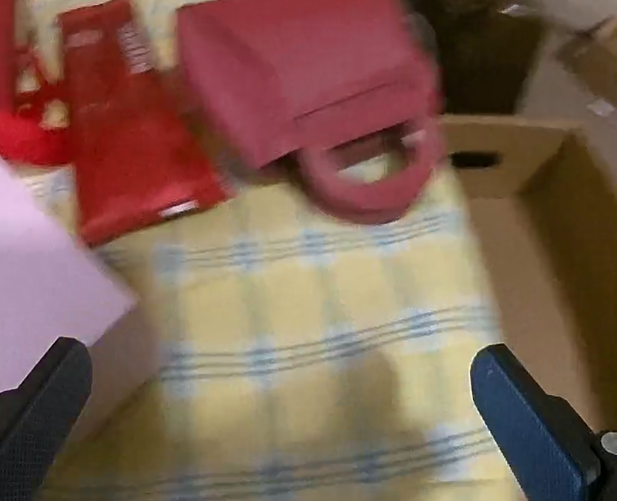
**Question:** Camera distance of the spot at <237, 500>?
**Answer:** 0.134 meters

**Question:** How far are the spot at <189, 116> and the spot at <359, 249> from each other?
**Answer:** 0.108 meters

**Question:** In this picture, how far from the camera is the spot at <359, 249>?
**Answer:** 0.196 meters

**Question:** how far away is the spot at <189, 116> from the camera in this shot
**Answer:** 0.218 meters

**Question:** Need depth of the spot at <283, 197> from the camera.
**Answer:** 0.210 meters

**Question:** How far is the spot at <302, 312> to the spot at <422, 202>?
**Answer:** 0.080 meters

**Question:** Guess how far the spot at <21, 439> is from the lens.
**Answer:** 0.068 meters

**Question:** Find the depth of the spot at <302, 312>.
**Answer:** 0.178 meters

